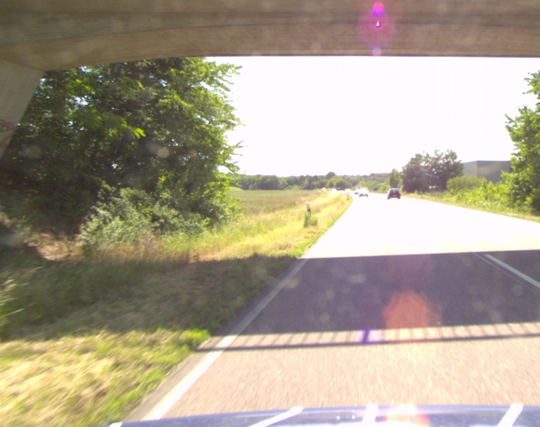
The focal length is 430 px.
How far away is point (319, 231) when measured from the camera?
16044 millimetres

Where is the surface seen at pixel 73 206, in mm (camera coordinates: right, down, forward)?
(-5654, -249, 14909)

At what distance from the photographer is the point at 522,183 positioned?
23878mm

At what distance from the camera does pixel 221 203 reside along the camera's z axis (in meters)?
18.7

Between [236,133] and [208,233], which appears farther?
[236,133]

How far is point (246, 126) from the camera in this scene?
20182mm

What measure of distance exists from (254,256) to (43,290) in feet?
14.7

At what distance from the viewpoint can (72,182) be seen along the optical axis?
1463 centimetres

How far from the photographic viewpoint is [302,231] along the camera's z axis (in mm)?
15698

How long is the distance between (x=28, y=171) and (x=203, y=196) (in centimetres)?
499

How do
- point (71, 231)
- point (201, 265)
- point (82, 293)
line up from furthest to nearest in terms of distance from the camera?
point (71, 231), point (201, 265), point (82, 293)

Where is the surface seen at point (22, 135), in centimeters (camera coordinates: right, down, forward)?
(-704, -240, 1489)

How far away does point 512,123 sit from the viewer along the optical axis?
2306 centimetres

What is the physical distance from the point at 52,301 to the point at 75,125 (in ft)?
30.1

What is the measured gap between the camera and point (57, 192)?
14669 millimetres

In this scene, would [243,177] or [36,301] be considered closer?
[36,301]

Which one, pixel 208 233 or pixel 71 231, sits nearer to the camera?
pixel 71 231

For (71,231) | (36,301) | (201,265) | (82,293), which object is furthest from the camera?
(71,231)

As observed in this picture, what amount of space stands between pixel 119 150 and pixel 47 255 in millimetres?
5634

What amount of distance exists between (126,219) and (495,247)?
10212mm

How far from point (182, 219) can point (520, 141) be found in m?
19.3

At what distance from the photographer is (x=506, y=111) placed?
23580mm

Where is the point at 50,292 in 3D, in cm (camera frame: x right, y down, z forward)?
(-291, 109, 700)
